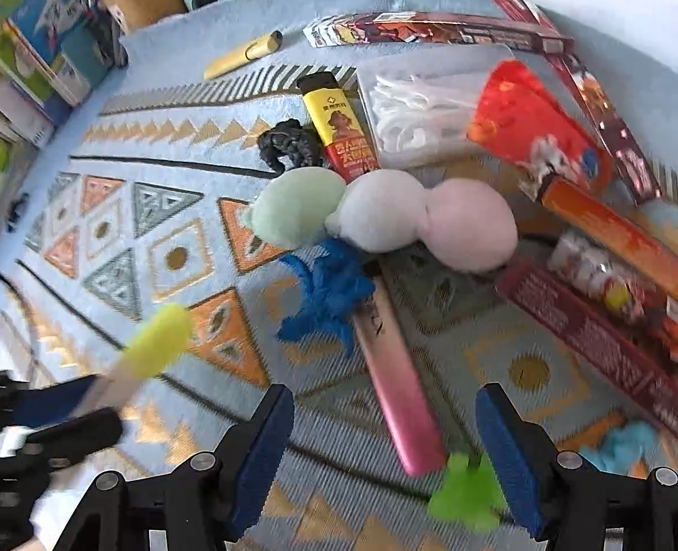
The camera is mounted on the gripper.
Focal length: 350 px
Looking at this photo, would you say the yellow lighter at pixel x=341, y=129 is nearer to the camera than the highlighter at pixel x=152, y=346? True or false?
false

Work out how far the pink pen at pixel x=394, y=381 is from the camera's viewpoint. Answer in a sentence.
It's about 5.4 inches away.

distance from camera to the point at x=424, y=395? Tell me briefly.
Roughly 5.3 inches from the viewpoint.

